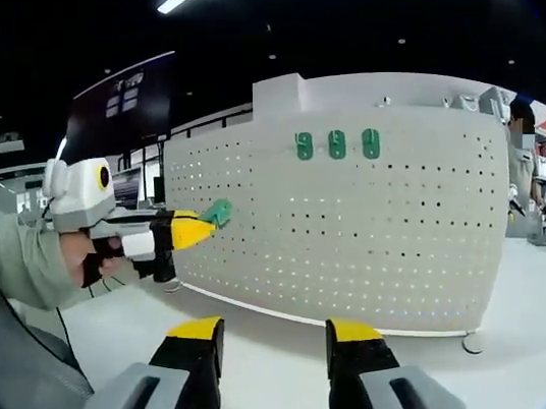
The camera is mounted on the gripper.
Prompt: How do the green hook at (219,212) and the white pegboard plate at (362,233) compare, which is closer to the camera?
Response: the green hook

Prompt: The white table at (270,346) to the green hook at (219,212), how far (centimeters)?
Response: 24.2 cm

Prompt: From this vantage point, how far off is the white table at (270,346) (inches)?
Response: 11.6 in

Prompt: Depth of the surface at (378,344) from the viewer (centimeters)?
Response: 6.6 cm

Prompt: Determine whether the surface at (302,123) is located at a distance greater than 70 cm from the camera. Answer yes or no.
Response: no

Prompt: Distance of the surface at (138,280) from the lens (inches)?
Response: 20.5 in

